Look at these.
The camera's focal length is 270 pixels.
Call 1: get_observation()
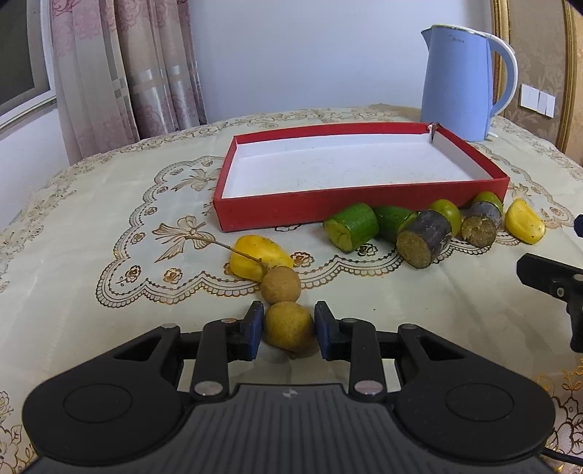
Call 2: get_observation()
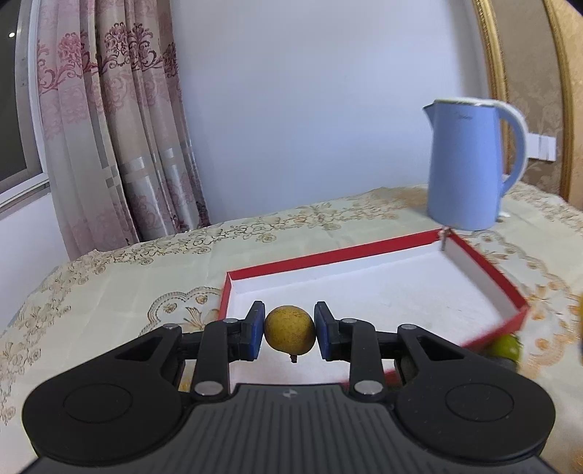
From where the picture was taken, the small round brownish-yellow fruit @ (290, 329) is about 12.8 cm away.
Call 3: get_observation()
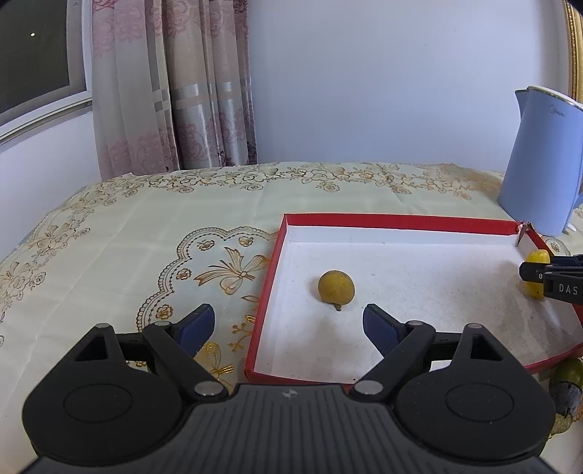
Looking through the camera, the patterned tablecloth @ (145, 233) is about 34.1 cm away.
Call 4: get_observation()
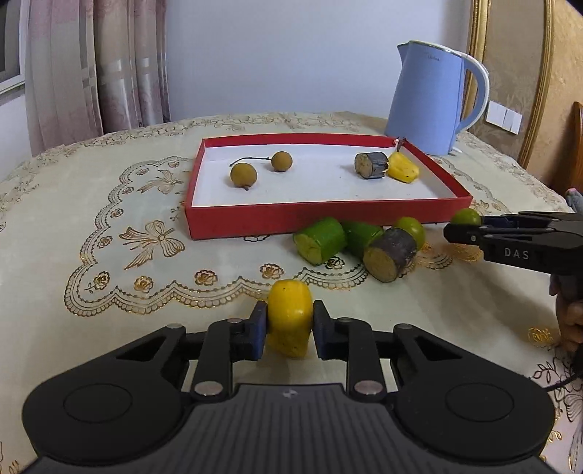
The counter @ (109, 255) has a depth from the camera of 21.7 cm.
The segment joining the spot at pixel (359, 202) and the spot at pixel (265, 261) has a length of 9.9 cm.
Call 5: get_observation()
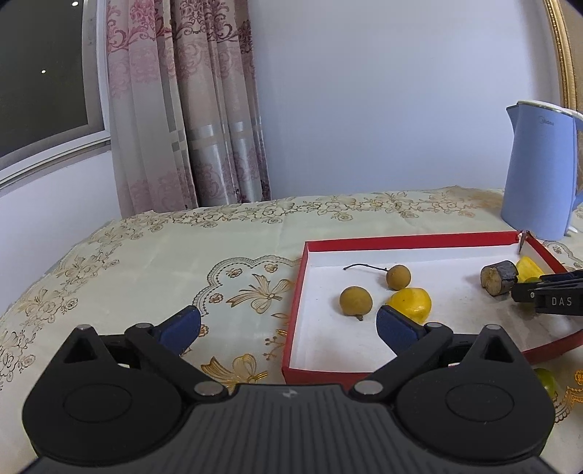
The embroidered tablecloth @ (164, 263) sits 38.8 cm from the camera.
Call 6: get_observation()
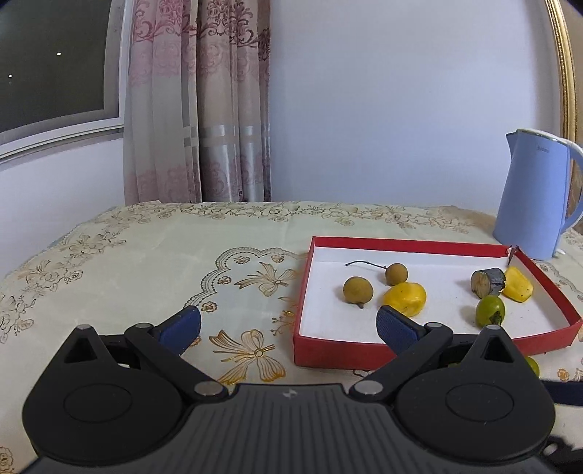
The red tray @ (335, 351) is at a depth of 18.8 cm.
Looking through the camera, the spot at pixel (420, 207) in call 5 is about 47.4 cm away.
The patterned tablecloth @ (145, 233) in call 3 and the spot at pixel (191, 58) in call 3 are 62.8 cm apart.
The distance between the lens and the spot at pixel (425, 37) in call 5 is 73.0 cm.
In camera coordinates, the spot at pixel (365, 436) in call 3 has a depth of 4.4 cm.
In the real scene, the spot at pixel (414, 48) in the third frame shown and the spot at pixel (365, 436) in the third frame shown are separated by 109.1 cm, point to point.
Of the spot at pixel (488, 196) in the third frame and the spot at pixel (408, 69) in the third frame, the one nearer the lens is the spot at pixel (488, 196) in the third frame.
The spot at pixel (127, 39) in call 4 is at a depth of 62.0 cm.
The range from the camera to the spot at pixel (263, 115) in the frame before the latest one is 118.8 cm.
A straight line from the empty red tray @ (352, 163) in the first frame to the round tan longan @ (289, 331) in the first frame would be 26.2 cm long.
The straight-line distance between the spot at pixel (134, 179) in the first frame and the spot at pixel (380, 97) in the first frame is 102.5 cm.
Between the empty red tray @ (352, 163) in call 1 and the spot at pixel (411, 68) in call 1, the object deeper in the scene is the spot at pixel (411, 68) in call 1.
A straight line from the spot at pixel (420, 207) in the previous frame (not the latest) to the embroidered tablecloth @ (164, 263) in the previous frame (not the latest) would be 45.9 cm long.
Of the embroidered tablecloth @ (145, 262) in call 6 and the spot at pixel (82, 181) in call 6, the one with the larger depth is the spot at pixel (82, 181) in call 6.
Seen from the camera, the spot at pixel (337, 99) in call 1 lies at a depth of 105.5 cm.
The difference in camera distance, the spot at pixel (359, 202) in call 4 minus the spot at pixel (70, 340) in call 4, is 9.2 cm.
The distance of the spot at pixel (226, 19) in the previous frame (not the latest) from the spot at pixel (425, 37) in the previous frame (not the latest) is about 76.9 cm.
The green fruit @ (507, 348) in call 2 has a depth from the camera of 16.9 cm.
